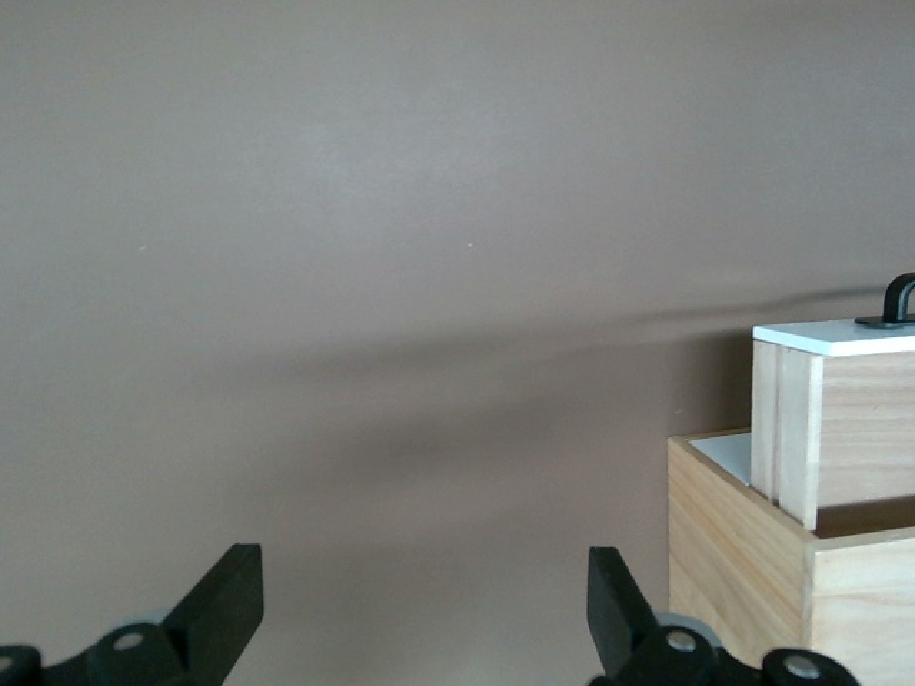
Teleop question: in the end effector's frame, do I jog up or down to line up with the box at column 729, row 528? down
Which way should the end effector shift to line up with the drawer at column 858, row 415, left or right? right
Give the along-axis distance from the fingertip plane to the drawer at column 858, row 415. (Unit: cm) 25
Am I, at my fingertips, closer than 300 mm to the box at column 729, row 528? no
